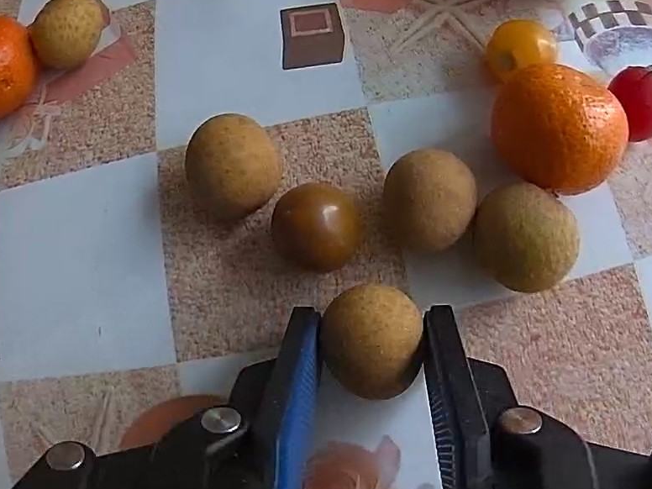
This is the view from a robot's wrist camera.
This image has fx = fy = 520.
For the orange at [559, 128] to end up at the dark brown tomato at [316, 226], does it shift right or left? left
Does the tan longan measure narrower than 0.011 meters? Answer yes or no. no
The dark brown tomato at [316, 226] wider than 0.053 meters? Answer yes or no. no
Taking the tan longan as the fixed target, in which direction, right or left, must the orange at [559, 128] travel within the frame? left
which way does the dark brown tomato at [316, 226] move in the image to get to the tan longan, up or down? down
